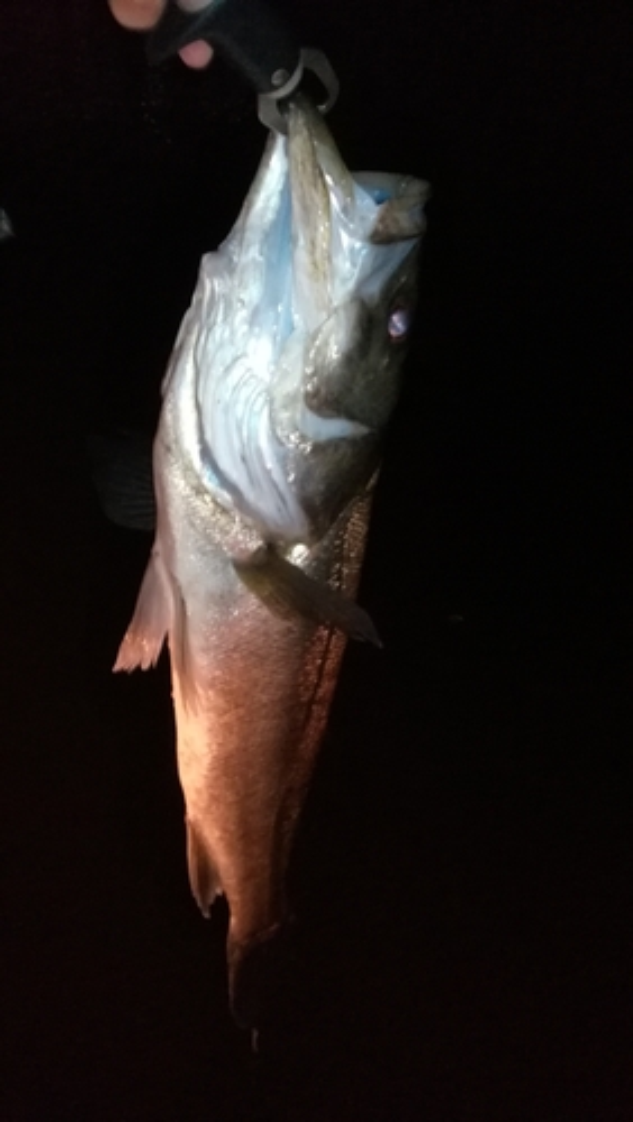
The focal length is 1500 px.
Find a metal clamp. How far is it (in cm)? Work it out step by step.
Location: (292, 84)
Edge pixels: (259, 117), (328, 61)
Size in pixels = sqrt((328 - 259)^2 + (117 - 61)^2) = 89 px
Real size: about 4.3 cm
Distance from the camera = focal length * real size / size in pixels = 1500 * 4.3 / 89 = 72.5 cm
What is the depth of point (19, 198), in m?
0.970
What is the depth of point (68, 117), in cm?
95.4
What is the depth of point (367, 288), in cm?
78.3
